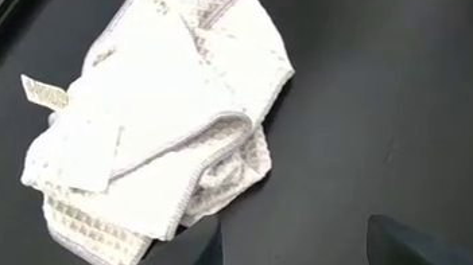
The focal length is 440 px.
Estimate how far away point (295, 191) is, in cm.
30.1
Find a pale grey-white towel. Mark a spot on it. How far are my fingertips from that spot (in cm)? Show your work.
Where the fingertips would meet: pixel (297, 243), depth ≈ 11.0 cm
Pale grey-white towel: pixel (159, 123), depth ≈ 27.5 cm
Forward = object depth - fingertip depth = 27.5 - 11.0 = 16.5 cm
Right of the fingertips ≈ -7.1 cm
Down from the fingertips ≈ -4.7 cm
Total distance = √(forward² + right² + down²) = √(16.5² + (-7.1)² + (-4.7)²) = 18.6 cm
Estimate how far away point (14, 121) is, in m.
0.330
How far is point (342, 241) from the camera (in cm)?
28.8
